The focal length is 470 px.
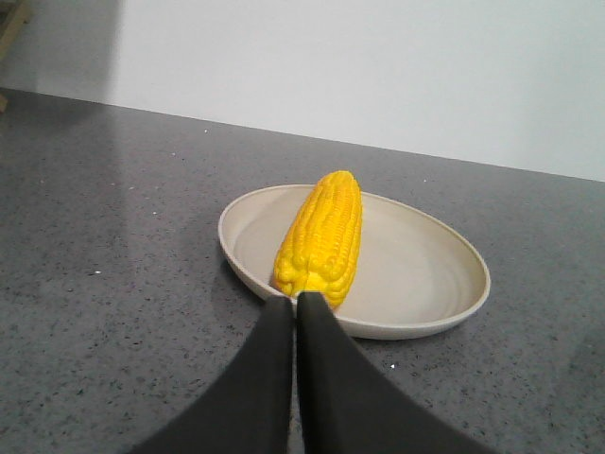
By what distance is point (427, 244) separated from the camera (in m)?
0.401

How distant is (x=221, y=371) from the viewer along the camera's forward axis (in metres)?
0.244

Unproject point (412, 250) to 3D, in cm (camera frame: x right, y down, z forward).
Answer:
(10.3, 3.7, 39.7)

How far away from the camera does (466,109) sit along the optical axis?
68.1cm

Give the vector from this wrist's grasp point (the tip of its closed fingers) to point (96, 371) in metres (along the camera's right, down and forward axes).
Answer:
(-0.096, 0.051, 0.113)

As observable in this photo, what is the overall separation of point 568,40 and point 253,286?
23.24 inches

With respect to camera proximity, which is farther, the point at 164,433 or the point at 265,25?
the point at 265,25

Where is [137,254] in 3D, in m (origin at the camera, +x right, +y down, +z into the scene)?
(-0.111, 0.034, 0.337)

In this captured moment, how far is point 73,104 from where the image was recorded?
659 millimetres

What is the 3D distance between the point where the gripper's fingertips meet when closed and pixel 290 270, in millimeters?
160

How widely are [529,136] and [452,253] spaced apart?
0.403m

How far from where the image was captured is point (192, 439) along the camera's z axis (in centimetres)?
6.1

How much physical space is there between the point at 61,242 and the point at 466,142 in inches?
22.55

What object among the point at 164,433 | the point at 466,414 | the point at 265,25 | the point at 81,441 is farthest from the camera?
the point at 265,25

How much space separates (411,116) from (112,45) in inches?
17.39

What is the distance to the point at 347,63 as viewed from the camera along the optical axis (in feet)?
2.181

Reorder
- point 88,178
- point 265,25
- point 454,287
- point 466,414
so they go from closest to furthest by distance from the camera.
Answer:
point 466,414
point 454,287
point 88,178
point 265,25

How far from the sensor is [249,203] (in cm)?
39.5

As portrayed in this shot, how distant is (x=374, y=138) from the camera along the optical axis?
69.9cm

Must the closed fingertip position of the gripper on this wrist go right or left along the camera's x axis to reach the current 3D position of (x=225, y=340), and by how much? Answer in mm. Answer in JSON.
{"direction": "left", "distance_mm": 38}

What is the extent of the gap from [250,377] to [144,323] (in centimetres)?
21.1

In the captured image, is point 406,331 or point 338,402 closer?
point 338,402

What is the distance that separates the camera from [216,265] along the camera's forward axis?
0.339m

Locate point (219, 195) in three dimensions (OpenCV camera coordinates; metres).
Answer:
(-0.070, -0.012, 0.459)

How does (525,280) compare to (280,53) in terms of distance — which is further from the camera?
(280,53)

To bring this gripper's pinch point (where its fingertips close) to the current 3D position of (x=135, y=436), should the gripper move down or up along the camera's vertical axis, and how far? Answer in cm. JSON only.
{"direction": "down", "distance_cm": 6.9}

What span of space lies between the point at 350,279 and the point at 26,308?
0.616ft
